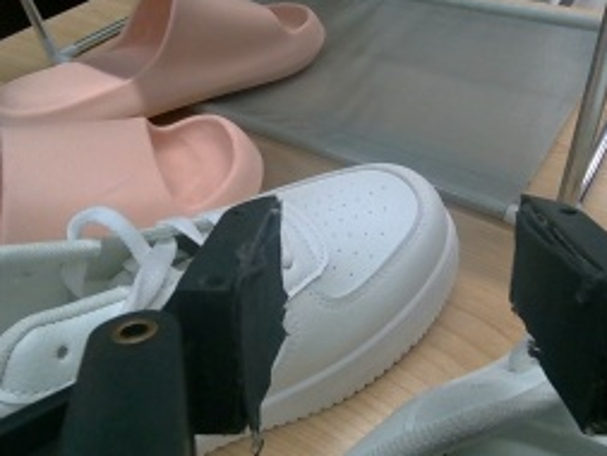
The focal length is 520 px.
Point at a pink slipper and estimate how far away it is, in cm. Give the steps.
Location: (205, 44)
Opposite edges: (136, 3), (167, 109)
Apparent size = √((167 − 136)² + (109 − 3)²) = 110 px
True size ≈ 8.9 cm
Depth = focal length × true size / apparent size = 520 × 8.9 / 110 = 42.1 cm
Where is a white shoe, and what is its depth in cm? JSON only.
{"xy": [483, 435], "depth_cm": 11.3}
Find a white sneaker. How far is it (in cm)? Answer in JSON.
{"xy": [368, 226], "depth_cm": 22.4}
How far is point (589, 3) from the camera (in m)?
1.90
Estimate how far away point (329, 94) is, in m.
0.41
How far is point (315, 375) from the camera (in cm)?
20.9
